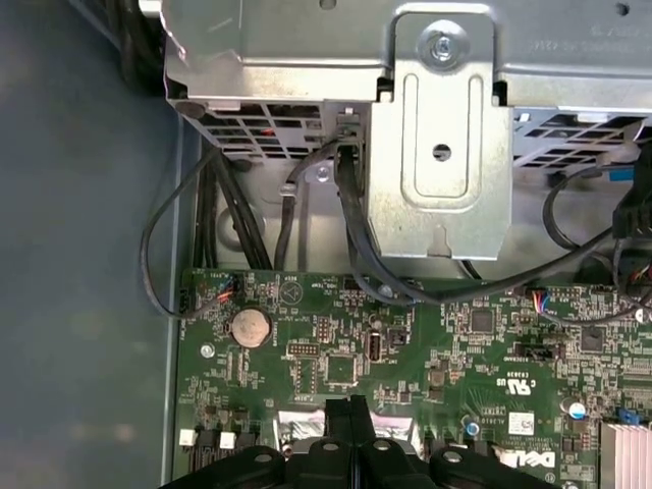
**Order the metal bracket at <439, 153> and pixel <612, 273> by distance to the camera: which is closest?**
the metal bracket at <439, 153>

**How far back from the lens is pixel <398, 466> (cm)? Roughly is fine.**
9 cm

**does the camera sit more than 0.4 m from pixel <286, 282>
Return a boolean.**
false

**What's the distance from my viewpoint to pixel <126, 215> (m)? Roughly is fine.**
0.17 m

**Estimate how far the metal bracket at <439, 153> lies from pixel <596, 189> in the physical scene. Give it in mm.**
148 mm

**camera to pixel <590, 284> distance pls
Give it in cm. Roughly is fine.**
22 cm

